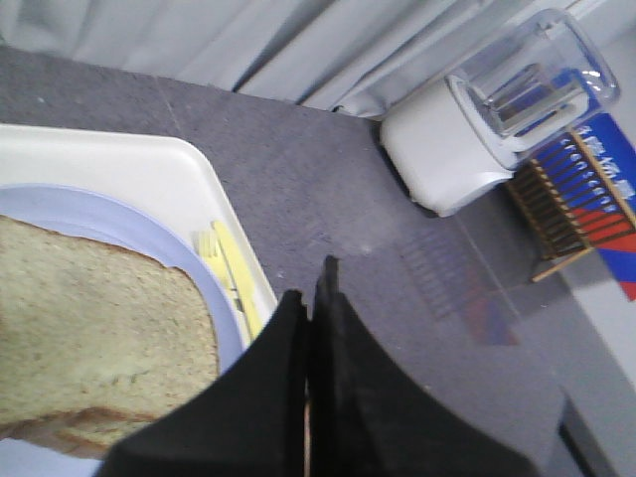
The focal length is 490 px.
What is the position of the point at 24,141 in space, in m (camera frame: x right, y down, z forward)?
(-0.218, -0.055, 0.363)

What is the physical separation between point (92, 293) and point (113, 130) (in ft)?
0.699

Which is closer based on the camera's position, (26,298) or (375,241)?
(26,298)

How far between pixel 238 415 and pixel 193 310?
0.919 ft

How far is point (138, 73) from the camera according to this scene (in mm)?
508

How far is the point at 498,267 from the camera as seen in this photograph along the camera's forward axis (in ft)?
3.510

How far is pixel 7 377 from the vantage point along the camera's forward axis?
217mm

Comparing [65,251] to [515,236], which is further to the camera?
[515,236]

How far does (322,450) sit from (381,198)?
0.728 meters

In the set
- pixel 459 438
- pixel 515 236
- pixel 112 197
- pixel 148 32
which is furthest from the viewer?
pixel 515 236

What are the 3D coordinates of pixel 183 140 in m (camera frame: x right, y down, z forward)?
(-0.141, -0.079, 0.508)

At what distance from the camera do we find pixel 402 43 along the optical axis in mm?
727

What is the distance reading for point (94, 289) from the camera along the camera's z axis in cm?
27.8

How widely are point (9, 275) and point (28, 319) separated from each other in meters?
0.025

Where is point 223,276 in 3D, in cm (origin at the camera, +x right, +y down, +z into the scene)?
(-8.6, 5.4, 44.0)

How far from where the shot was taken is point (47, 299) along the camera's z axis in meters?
0.252

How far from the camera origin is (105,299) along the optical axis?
0.280 m

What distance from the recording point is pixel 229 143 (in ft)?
1.857

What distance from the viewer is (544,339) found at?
104.4 centimetres

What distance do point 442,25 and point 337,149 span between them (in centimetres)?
23.8

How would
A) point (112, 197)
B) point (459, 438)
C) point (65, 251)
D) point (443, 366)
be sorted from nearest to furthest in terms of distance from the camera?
point (459, 438)
point (65, 251)
point (112, 197)
point (443, 366)

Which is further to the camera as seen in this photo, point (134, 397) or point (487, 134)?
point (487, 134)

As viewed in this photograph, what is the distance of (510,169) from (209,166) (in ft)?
1.805
